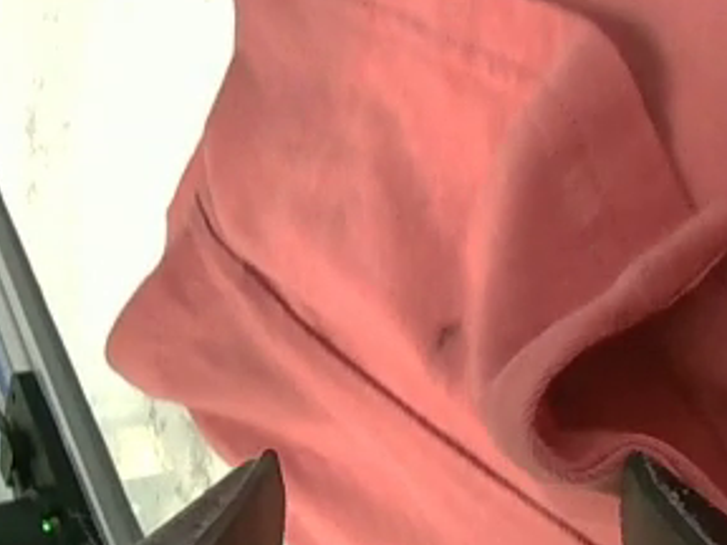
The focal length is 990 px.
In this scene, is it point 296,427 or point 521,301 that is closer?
point 521,301

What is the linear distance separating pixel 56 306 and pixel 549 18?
14.64 inches

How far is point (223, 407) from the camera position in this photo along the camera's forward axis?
31.2 cm

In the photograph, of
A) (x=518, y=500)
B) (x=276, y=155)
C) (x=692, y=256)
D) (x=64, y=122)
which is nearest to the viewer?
(x=692, y=256)

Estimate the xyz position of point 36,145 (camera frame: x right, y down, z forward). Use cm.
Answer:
(-16.2, -6.3, 51.7)

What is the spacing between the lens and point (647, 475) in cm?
13.1

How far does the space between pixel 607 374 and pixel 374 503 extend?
110 millimetres

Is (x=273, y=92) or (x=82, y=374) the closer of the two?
(x=273, y=92)

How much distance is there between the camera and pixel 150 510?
1.379 feet

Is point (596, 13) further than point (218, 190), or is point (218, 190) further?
point (218, 190)

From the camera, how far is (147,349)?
33.2cm

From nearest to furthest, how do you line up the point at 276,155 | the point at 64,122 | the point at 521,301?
the point at 521,301
the point at 276,155
the point at 64,122

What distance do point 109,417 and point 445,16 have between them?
30.1cm

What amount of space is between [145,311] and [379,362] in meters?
0.118

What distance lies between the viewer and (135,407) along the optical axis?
1.396 feet

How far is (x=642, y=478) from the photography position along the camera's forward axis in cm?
13.1

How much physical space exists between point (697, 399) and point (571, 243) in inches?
1.40

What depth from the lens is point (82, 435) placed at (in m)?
0.484

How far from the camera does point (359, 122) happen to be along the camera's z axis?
9.50 inches

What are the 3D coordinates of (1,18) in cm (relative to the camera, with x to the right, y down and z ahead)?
(-19.0, -13.3, 55.2)

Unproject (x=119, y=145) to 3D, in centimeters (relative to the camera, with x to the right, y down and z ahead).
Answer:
(-9.9, -5.1, 42.1)

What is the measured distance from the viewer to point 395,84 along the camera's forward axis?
22.9cm

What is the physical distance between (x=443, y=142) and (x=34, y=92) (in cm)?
35.2
